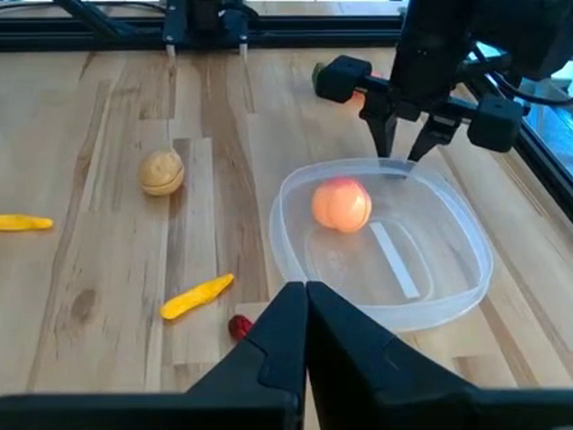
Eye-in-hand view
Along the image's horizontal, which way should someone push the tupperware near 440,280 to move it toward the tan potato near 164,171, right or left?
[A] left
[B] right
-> [A] left
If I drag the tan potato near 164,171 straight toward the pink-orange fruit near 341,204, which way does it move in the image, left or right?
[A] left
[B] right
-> [B] right
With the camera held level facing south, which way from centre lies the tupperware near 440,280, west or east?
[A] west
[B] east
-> [A] west
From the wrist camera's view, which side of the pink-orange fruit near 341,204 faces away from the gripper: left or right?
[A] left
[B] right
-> [B] right
